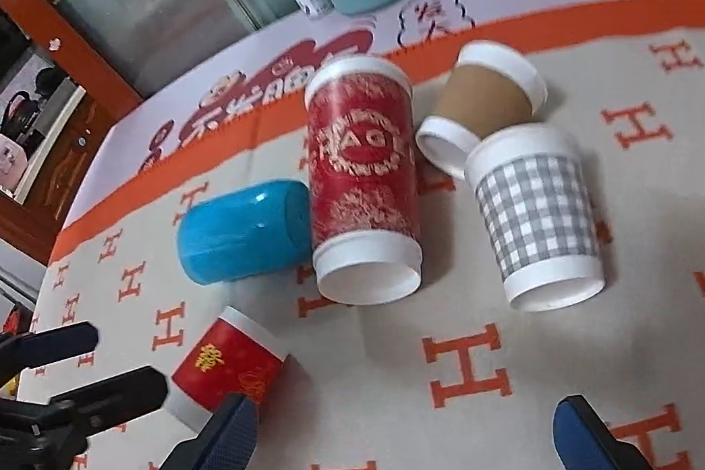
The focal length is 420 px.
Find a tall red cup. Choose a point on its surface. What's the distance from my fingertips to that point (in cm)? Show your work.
Where the fingertips would meet: pixel (408, 407), depth ≈ 12.9 cm
Tall red cup: pixel (363, 187), depth ≈ 23.5 cm
Forward = object depth - fingertip depth = 23.5 - 12.9 = 10.6 cm
Right of the fingertips ≈ -2.5 cm
Down from the fingertips ≈ -9.8 cm
Straight-line distance = sqrt(forward^2 + right^2 + down^2) = sqrt(10.6^2 + (-2.5)^2 + (-9.8)^2) = 14.7 cm
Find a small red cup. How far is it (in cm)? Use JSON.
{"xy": [224, 369], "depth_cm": 23.3}
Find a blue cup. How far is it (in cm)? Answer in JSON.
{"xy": [242, 234], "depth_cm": 28.0}
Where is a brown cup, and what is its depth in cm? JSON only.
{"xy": [482, 102], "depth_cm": 24.9}
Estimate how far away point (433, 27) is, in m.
0.41
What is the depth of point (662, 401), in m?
0.19
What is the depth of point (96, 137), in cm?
137.2
